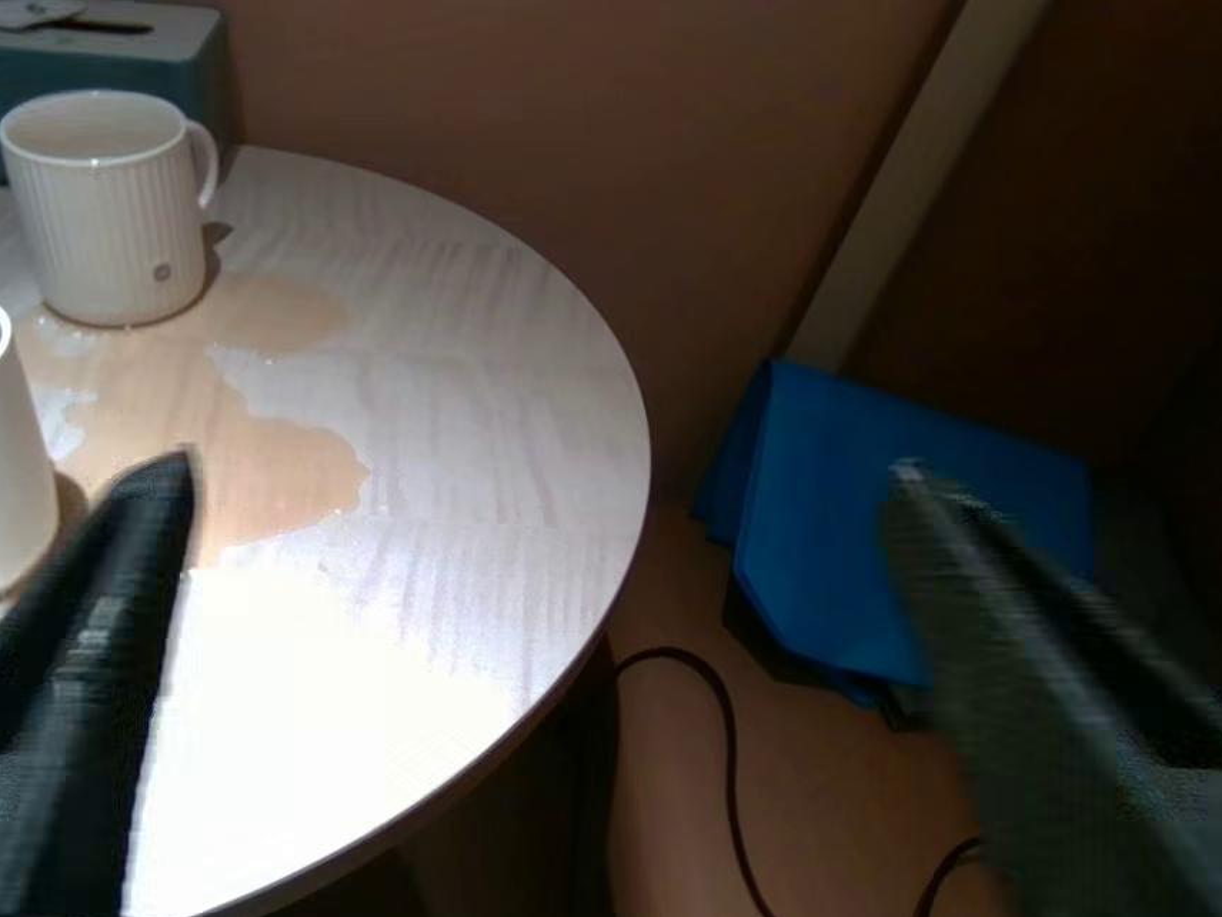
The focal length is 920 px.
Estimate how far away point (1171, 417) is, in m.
0.732
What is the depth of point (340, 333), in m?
0.513
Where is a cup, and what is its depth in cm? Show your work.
Location: (99, 282)
Edges: (97, 90), (144, 322)
Size in the image = sqrt((144 - 97)**2 + (322 - 90)**2) = 237 px
True size ~ 12.5 cm
Distance from the camera = focal length * true size / size in the image = 920 * 12.5 / 237 = 48.5 cm
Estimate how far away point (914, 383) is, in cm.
79.2
